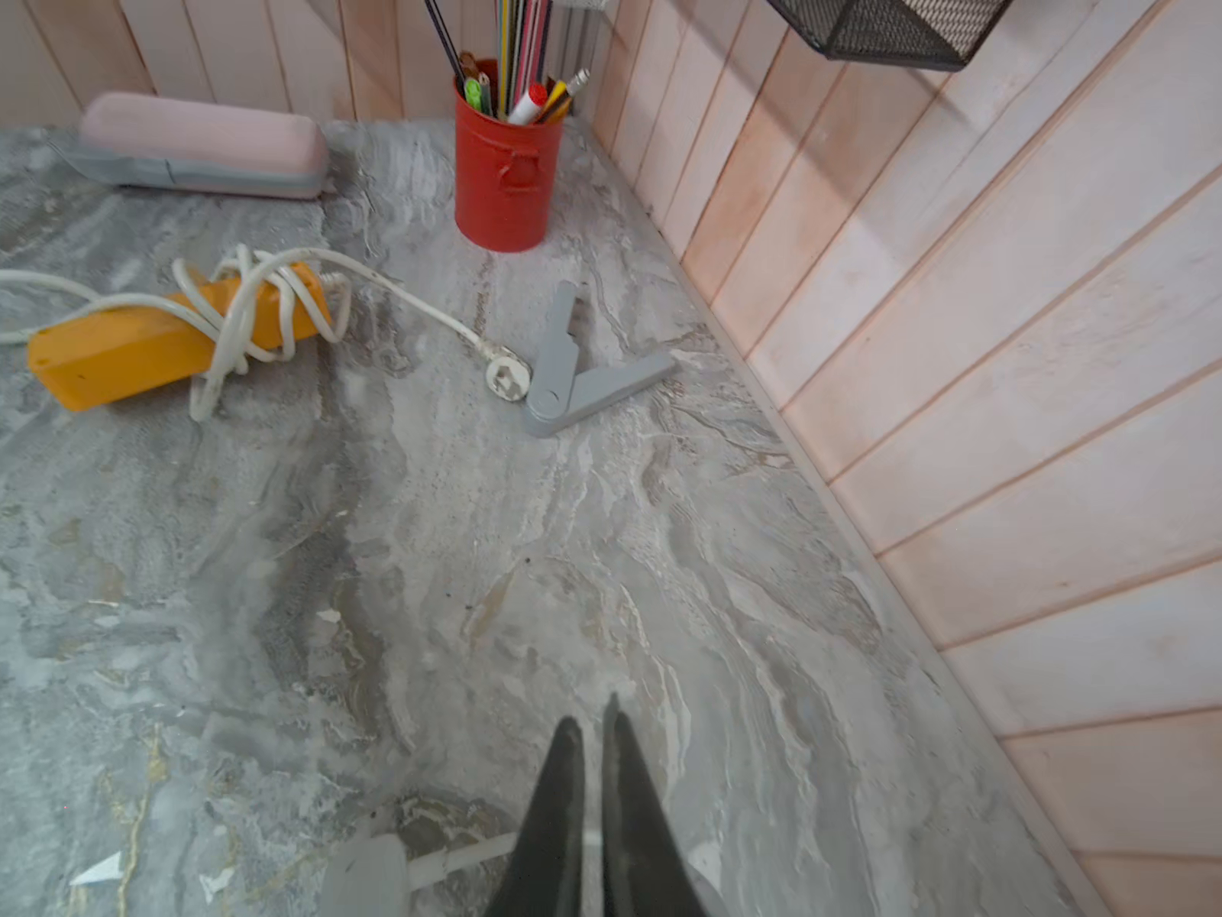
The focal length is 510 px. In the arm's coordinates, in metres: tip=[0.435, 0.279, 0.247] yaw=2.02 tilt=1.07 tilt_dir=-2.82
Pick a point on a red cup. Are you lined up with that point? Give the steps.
Red cup: pixel (506, 157)
Going straight down, the gripper lands at: (499, 795)
Offset right in the image: about -0.049 m
Offset up in the image: about 0.412 m
Image right, in the arm's axes = (cos(yaw), sin(yaw)) = (cos(2.02), sin(2.02)) = (-0.434, 0.901)
Image up, in the arm's axes = (-sin(yaw), cos(yaw)) = (-0.901, -0.434)
Move = offset right * image right + offset up * image up = -0.049 * (-0.434, 0.901) + 0.412 * (-0.901, -0.434) = (-0.350, -0.223) m
Target = tip + move = (0.435, 0.279) + (-0.350, -0.223) = (0.085, 0.056) m
Length of the move = sqrt((-0.350)^2 + (-0.223)^2) = 0.415 m
Lined up (within 0.02 m)? 0.415 >= 0.02, so no
